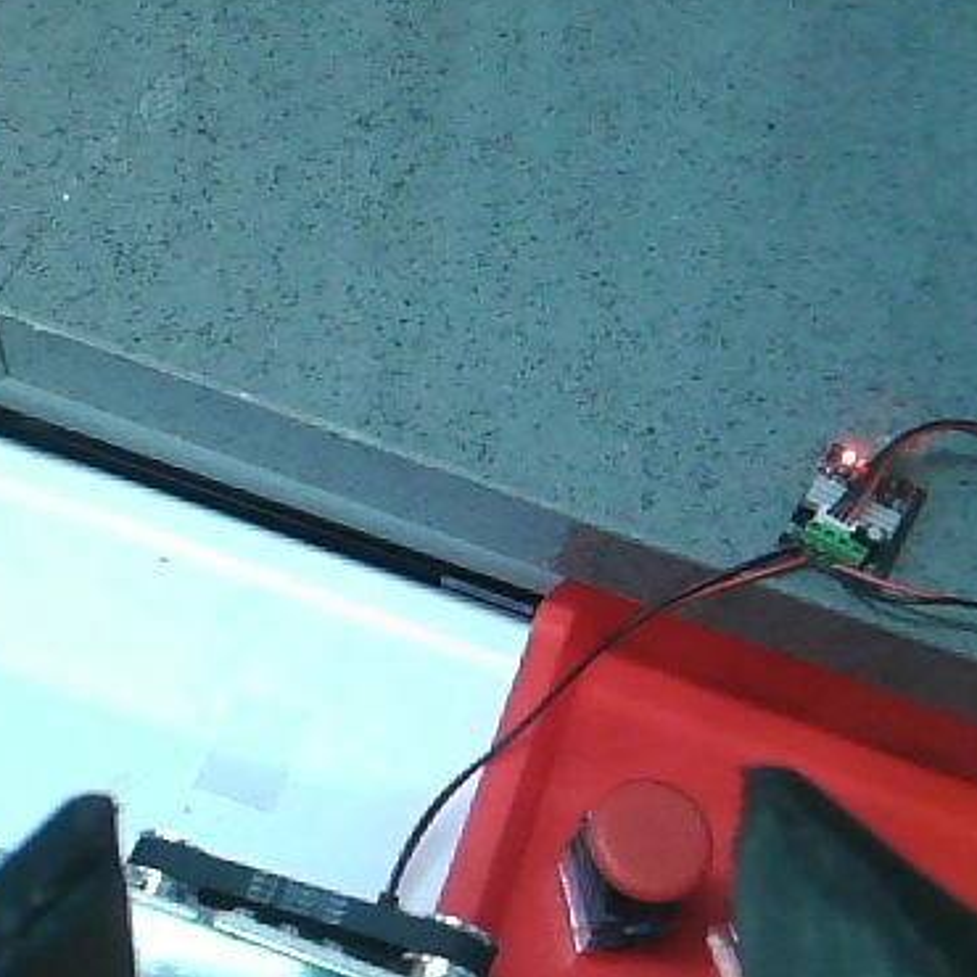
### Does aligning the hand with the red button @ x=648, y=833 involve moving right? True or false?
true

### How far ahead of your fingertips is the red button @ x=648, y=833, counting only the way the gripper faces? Roughly is fine.
24 cm

